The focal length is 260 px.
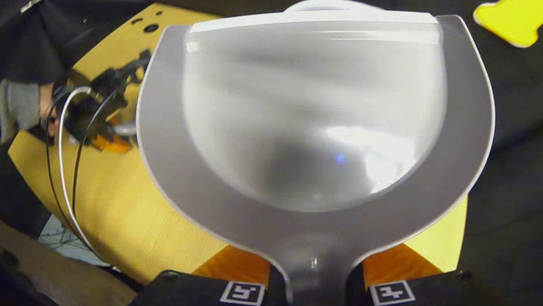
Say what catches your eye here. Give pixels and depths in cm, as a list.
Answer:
- dustpan (312,120): 15.5 cm

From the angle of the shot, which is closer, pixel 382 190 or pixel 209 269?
pixel 209 269

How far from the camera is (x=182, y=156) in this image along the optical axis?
0.148 meters

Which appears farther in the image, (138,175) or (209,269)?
(138,175)

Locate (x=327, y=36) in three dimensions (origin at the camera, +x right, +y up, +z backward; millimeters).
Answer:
(34, 83, -139)

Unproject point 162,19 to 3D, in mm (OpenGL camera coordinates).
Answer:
(-372, 450, -637)

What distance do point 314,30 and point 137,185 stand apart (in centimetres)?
41.0

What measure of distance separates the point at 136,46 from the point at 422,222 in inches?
30.36

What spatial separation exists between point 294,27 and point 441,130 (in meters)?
0.122

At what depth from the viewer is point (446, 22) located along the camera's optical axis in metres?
0.117

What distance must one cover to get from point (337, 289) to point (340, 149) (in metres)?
0.095

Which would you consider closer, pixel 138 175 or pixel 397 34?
pixel 397 34

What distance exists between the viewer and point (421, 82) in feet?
0.444

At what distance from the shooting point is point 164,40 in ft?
0.485

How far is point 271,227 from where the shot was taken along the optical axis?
0.431 ft

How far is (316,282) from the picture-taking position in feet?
0.299

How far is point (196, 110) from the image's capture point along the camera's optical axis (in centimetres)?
16.7

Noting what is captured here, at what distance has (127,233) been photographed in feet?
1.197
